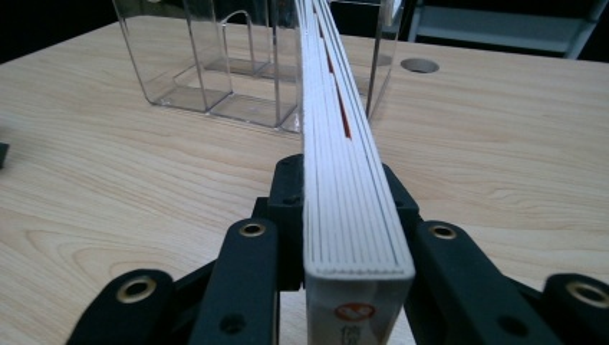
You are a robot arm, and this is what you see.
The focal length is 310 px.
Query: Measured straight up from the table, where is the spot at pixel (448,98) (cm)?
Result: 0.0 cm
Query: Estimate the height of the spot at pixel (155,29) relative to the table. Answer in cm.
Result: 6.9 cm
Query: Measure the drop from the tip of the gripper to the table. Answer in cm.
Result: 8.9 cm
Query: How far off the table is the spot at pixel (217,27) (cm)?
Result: 7.8 cm
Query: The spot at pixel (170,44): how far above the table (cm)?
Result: 5.0 cm
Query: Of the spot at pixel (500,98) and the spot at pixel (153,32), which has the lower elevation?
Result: the spot at pixel (500,98)
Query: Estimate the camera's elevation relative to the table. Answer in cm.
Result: 16.9 cm
